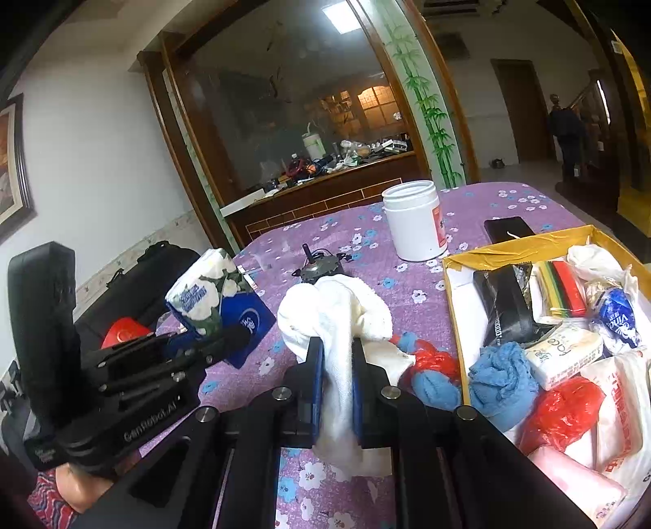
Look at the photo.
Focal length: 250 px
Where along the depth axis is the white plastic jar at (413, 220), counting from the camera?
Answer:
approx. 32.9 cm
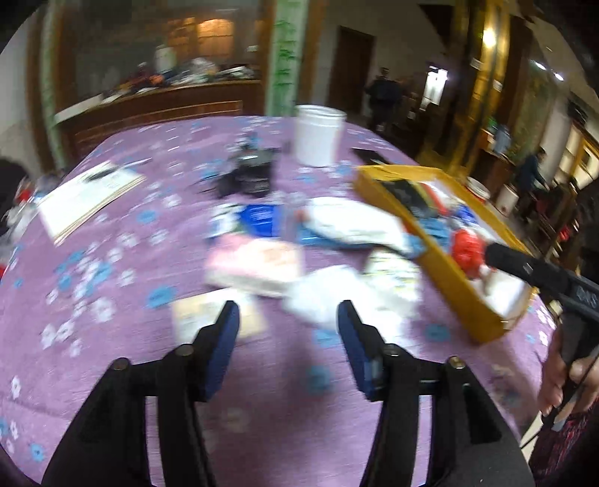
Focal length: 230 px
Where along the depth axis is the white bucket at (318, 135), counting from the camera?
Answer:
approx. 36.8 cm
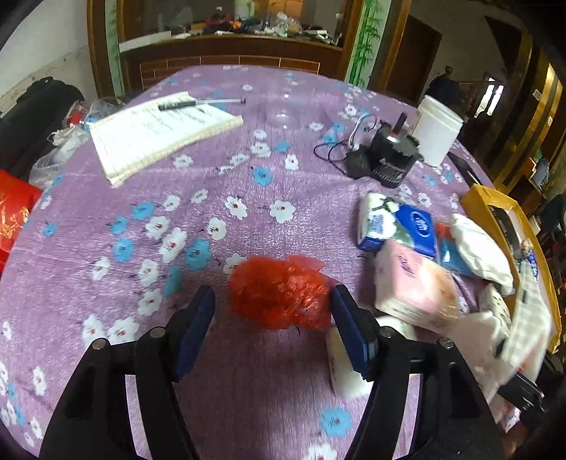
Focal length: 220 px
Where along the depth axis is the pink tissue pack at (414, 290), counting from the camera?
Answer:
approx. 11.2 cm
